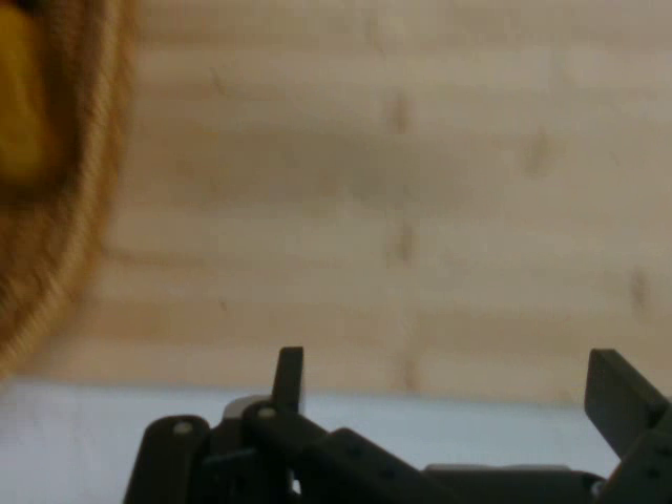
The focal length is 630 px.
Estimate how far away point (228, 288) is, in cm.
36.1
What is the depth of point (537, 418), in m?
0.35
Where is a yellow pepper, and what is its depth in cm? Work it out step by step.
Location: (36, 97)
Edges: (37, 21), (37, 186)
Apparent span = 186 - 21 = 165 px
Actual span: about 8.9 cm
Distance = focal length * actual span / apparent span = 630 * 8.9 / 165 = 34.0 cm
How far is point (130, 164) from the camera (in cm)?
37.0
